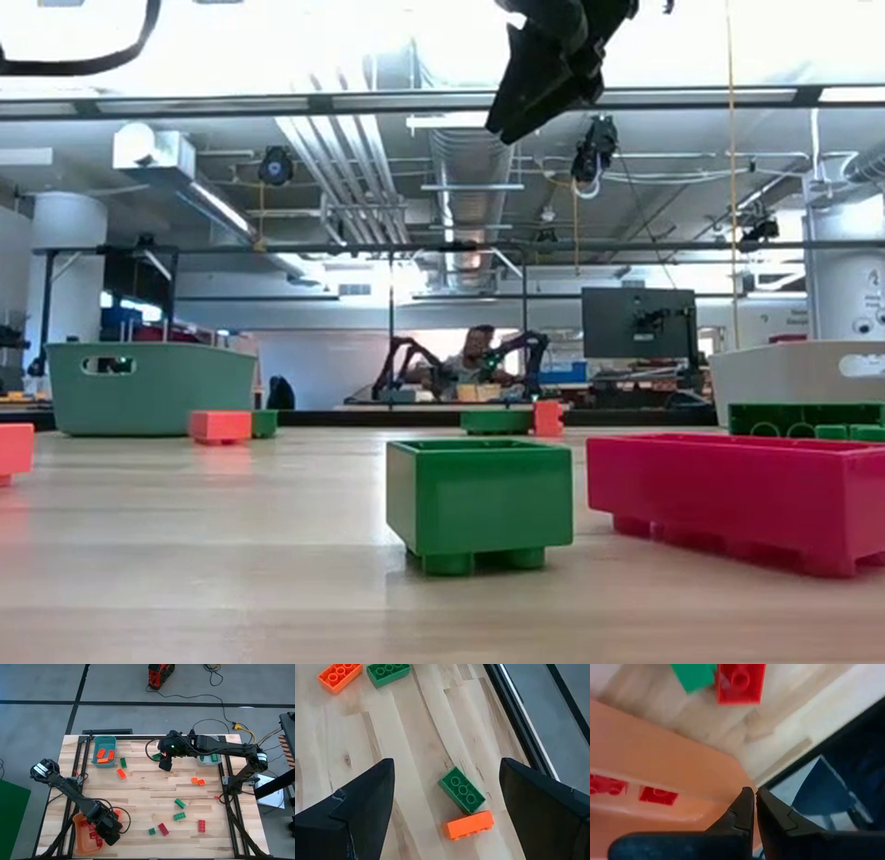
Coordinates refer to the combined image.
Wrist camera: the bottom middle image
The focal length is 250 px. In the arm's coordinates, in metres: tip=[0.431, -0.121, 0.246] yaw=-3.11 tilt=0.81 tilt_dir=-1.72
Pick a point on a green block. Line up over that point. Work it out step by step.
Green block: at (462, 788)
Spot straight below the gripper: (402, 819)
Gap right in the picture ~ 0.082 m
Gap up in the picture ~ 0.042 m
Picture right, in the arm's axes = (cos(yaw), sin(yaw)) = (cos(-3.11), sin(-3.11)) = (-1.000, -0.032)
Picture up, in the arm's axes = (-sin(yaw), cos(yaw)) = (0.032, -1.000)
Move = gap right * picture right + gap up * picture up = 0.082 * (-1.000, -0.032) + 0.042 * (0.032, -1.000) = (-0.081, -0.045) m
Target = tip + move = (0.431, -0.121) + (-0.081, -0.045) = (0.350, -0.166) m
Length of the move = sqrt((-0.081)**2 + (-0.045)**2) = 0.093 m
Lined up before moving (within 0.02 m)? 0.093 >= 0.02, so no
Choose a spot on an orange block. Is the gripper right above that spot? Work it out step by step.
Orange block: at (469, 823)
Spot straight below the gripper: (402, 819)
Gap right in the picture ~ 0.085 m
Gap up in the picture ~ -0.007 m
Picture right, in the arm's axes = (cos(yaw), sin(yaw)) = (cos(-3.11), sin(-3.11)) = (-1.000, -0.032)
Picture up, in the arm's axes = (-sin(yaw), cos(yaw)) = (0.032, -1.000)
Move = gap right * picture right + gap up * picture up = 0.085 * (-1.000, -0.032) + (-0.007) * (0.032, -1.000) = (-0.085, 0.004) m
Target = tip + move = (0.431, -0.121) + (-0.085, 0.004) = (0.346, -0.117) m
Length of the move = sqrt((-0.085)**2 + 0.004**2) = 0.085 m
Lined up (within 0.02 m)? 0.085 >= 0.02, so no
